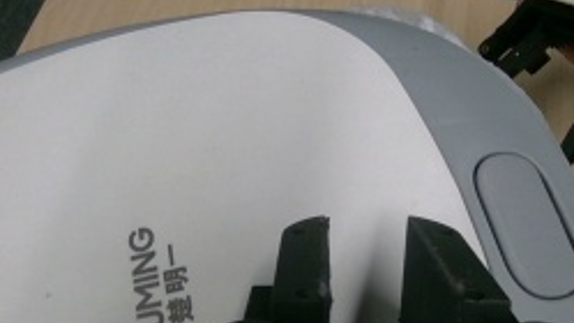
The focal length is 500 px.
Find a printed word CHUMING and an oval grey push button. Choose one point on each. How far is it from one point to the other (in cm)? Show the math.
Printed word CHUMING: pixel (153, 305), depth ≈ 12.1 cm
Oval grey push button: pixel (526, 222), depth ≈ 12.9 cm
Difference in the image plane ≈ 9.6 cm
Depth difference = 12.9 − 12.1 = 0.8 cm
Total distance = √(difference in the image plane² + depth difference²) = √(9.6² + 0.8²) = 9.6 cm
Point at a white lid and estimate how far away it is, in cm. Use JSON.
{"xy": [123, 169], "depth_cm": 13.6}
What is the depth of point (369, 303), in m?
0.106
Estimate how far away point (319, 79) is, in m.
0.147
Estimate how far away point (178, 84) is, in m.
0.147
